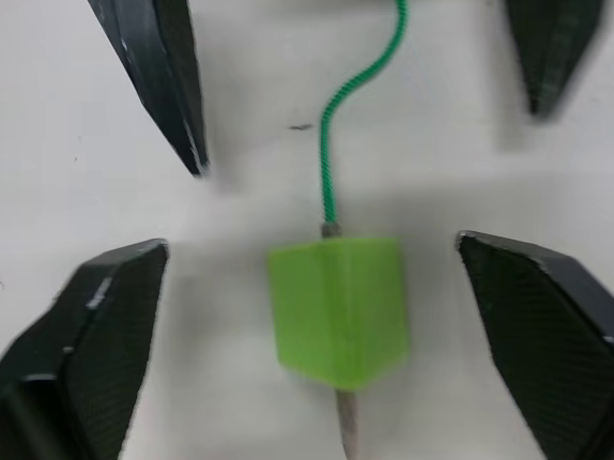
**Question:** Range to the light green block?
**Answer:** 85mm

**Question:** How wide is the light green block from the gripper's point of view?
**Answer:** 30mm

